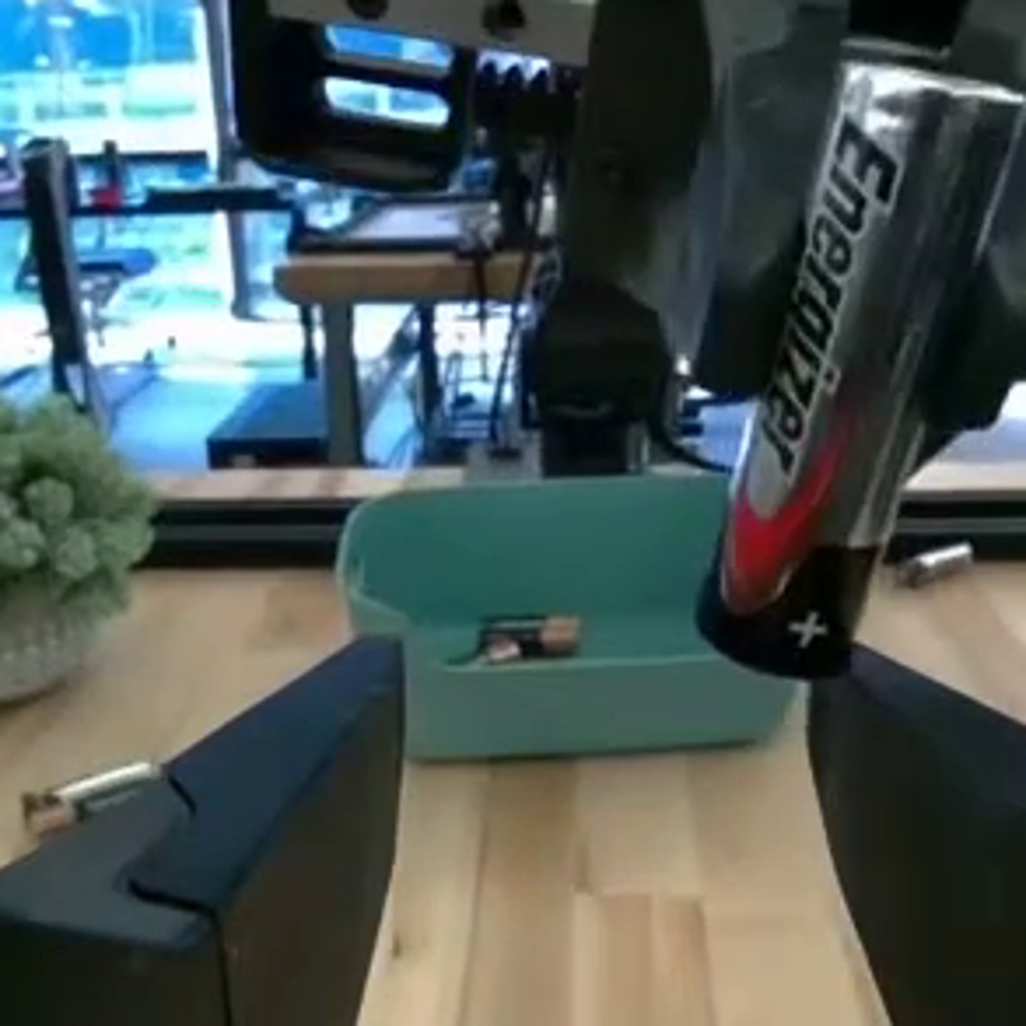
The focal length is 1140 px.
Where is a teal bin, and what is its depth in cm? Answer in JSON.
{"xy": [569, 544], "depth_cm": 57.9}
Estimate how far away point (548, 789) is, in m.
0.458
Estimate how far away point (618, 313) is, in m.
0.623
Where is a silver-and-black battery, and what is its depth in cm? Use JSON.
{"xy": [919, 134], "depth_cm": 7.6}
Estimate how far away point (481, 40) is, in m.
0.158
